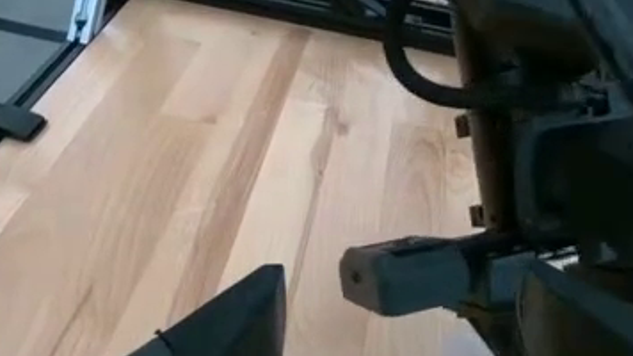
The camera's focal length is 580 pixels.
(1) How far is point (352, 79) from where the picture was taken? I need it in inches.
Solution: ~20.9 in
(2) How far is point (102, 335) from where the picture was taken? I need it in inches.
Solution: ~12.6 in
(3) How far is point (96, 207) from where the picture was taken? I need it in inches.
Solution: ~15.2 in
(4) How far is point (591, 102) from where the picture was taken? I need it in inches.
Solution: ~8.3 in
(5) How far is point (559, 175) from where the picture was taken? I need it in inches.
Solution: ~8.2 in
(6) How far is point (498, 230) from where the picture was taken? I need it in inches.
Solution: ~8.8 in
